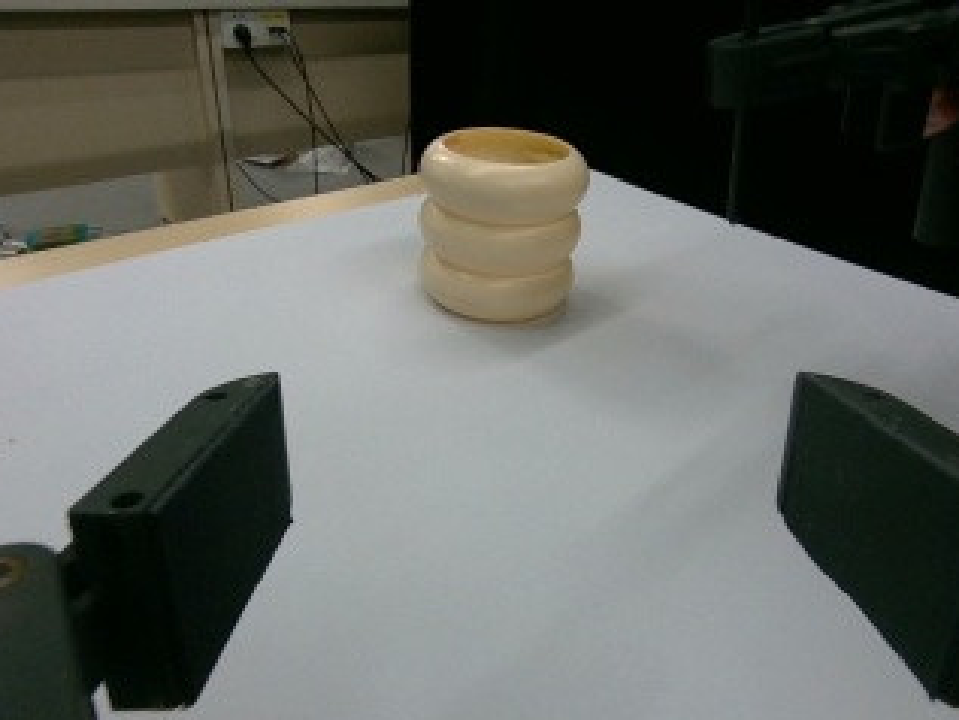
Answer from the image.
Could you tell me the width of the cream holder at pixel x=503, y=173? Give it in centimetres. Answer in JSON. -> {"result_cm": 9.6}
